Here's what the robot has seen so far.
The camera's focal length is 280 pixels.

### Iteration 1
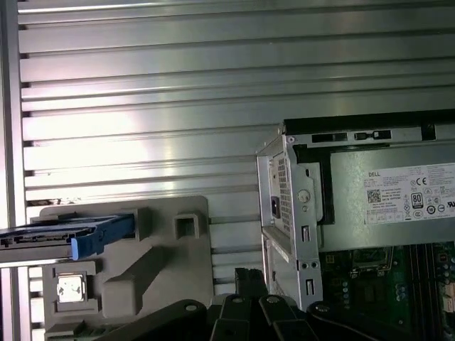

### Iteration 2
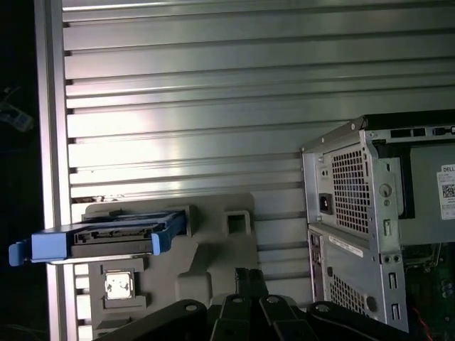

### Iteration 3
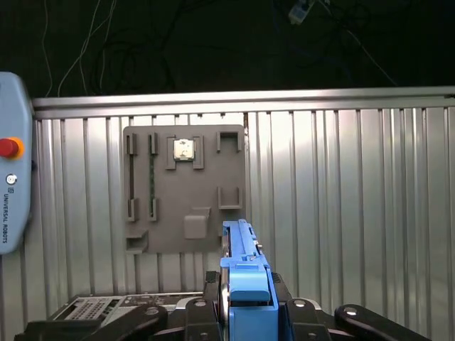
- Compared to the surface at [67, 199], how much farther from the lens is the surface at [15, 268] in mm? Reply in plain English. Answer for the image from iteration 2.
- Taking the surface at [67, 199] as the reference, the surface at [15, 268] is farther away by 803 millimeters.
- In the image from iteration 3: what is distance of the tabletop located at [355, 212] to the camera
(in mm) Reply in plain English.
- The distance between the lens and the tabletop located at [355, 212] is 498 millimeters.
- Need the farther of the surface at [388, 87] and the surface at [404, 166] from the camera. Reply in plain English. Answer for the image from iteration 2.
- Of the two, the surface at [388, 87] and the surface at [404, 166], the farther is the surface at [388, 87].
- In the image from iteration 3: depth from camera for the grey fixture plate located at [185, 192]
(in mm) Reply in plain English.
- The distance from the camera to the grey fixture plate located at [185, 192] comes out to 483 millimeters.
